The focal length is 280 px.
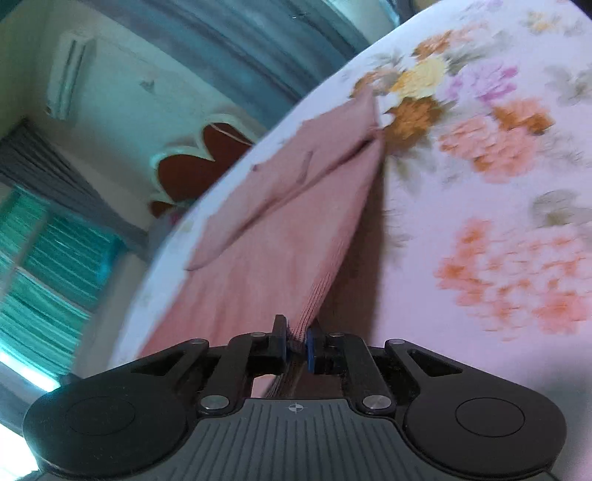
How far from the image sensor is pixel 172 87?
1.47 m

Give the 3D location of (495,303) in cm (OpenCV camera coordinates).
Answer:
(13.5, 3.1, 15.1)

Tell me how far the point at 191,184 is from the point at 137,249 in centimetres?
83.0

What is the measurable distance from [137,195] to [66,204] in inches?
30.52

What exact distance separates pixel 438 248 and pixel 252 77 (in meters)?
1.55

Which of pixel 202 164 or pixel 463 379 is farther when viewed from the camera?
pixel 202 164

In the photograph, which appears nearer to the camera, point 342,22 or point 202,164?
point 342,22

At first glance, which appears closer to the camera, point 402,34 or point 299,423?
point 299,423

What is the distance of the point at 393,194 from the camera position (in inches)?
10.83

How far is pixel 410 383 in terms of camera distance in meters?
0.07

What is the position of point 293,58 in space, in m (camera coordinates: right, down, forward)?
(-0.015, -1.070, 1.213)

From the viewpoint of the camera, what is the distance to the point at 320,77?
1.29 m

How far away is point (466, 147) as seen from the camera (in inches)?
8.87

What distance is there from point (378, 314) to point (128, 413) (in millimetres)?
205

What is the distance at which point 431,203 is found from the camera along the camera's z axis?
0.23 meters

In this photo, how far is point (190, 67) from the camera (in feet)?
4.21

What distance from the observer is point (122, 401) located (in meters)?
0.05
